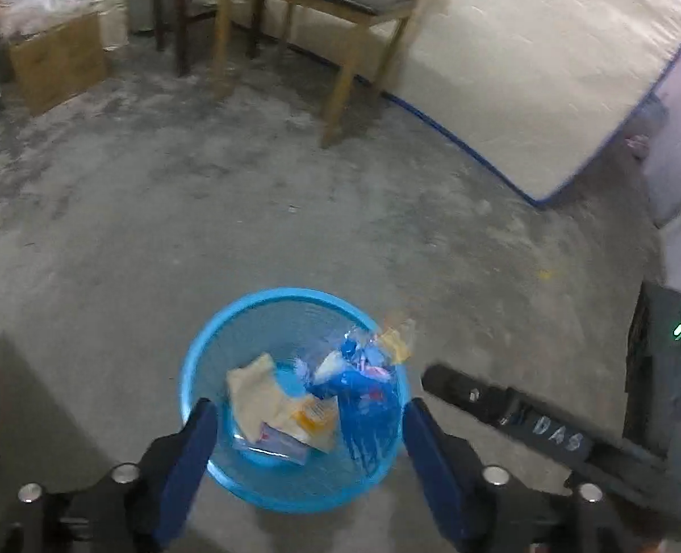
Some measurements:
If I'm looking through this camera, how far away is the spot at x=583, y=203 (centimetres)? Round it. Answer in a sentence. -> The spot at x=583, y=203 is at a depth of 128 cm.
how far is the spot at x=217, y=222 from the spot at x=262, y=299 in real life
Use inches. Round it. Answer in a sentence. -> Measured point to point, the spot at x=262, y=299 and the spot at x=217, y=222 are 14 in apart.
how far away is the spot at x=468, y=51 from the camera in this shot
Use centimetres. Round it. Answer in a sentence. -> From the lens, the spot at x=468, y=51 is about 85 cm away.
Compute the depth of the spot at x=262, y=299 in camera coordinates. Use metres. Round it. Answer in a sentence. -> The camera sees the spot at x=262, y=299 at a depth of 0.42 m.
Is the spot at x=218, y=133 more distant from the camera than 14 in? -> yes
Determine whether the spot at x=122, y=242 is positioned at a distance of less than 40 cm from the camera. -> no
